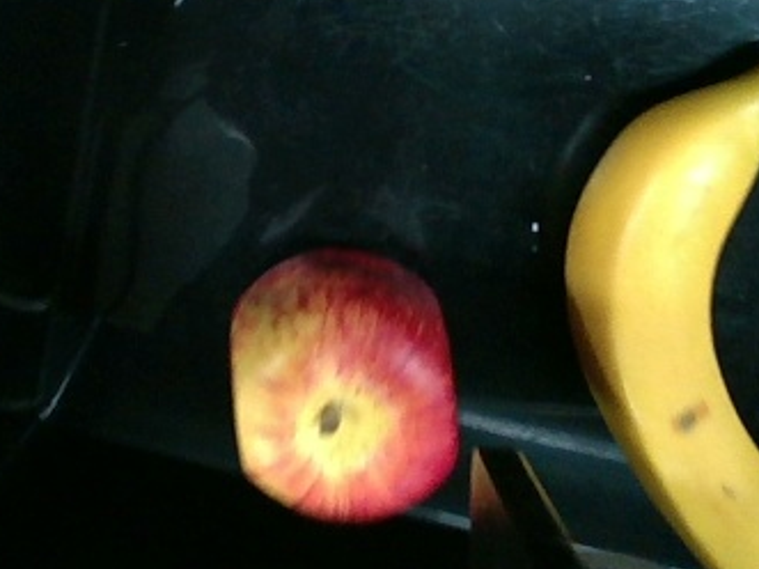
Q: how far is the apple at pixel (345, 384) away from the gripper tips
A: 77 mm
